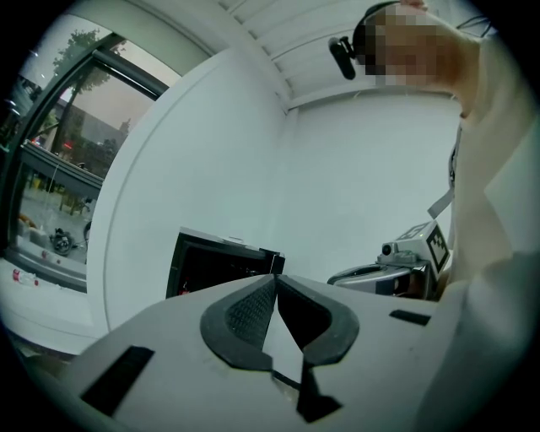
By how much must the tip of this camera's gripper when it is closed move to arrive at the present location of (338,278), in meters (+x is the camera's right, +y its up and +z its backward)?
(0.081, -0.032, -0.041)

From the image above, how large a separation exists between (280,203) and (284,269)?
517mm

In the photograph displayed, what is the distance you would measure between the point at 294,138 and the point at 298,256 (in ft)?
3.850

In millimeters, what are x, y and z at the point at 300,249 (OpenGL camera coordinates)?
(194, -236, -851)

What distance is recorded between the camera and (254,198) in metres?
1.050

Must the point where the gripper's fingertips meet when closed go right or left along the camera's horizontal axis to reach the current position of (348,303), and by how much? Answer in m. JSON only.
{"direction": "right", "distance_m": 0.032}

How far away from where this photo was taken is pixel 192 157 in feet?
2.113

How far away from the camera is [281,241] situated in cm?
94.0

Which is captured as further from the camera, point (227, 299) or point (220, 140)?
point (220, 140)

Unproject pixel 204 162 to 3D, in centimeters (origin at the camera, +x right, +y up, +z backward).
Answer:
(-42.2, 32.8, -70.5)

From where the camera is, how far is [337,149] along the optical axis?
958 mm

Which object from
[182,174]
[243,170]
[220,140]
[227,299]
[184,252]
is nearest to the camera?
[227,299]

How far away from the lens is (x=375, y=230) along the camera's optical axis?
2.150ft

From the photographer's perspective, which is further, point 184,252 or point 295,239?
point 295,239

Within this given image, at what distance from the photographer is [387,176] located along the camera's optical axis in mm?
697

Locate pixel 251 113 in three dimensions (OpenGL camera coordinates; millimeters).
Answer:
(-185, 912, -958)

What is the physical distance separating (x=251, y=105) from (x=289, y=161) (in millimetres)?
638

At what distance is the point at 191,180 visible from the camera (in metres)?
0.658

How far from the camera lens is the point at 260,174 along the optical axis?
1082mm

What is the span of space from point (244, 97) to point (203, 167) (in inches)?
30.62

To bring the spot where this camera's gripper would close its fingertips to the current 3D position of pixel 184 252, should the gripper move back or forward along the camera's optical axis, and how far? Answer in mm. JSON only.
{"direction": "forward", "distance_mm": 226}

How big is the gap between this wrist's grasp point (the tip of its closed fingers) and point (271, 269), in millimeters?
442

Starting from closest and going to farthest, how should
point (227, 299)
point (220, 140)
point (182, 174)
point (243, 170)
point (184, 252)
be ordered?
point (227, 299) < point (184, 252) < point (182, 174) < point (220, 140) < point (243, 170)

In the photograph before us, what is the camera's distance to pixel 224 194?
0.832 meters

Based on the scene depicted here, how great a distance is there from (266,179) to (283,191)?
0.211 meters

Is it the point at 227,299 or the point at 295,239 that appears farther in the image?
the point at 295,239

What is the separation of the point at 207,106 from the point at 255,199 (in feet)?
2.566
